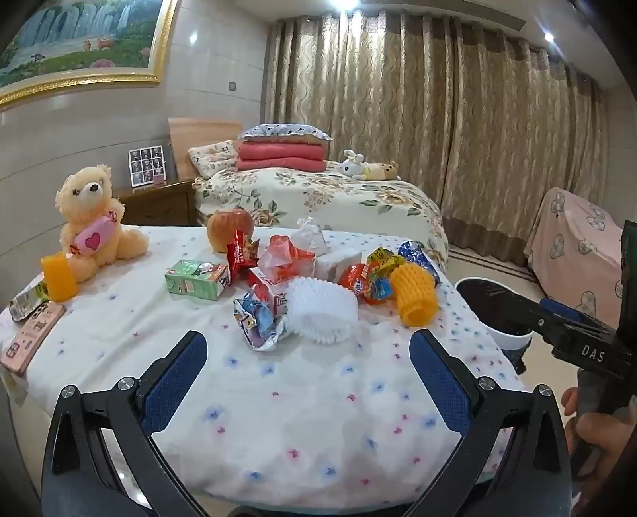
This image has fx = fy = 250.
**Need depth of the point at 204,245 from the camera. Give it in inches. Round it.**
Depth: 19 in.

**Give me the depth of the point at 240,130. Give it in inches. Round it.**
Close to 77 in.

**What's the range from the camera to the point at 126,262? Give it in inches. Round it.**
Estimated at 15 in.

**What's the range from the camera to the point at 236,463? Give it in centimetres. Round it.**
13 cm or so.

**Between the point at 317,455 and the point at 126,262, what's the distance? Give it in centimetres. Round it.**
~46 cm

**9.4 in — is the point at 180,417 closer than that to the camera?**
Yes

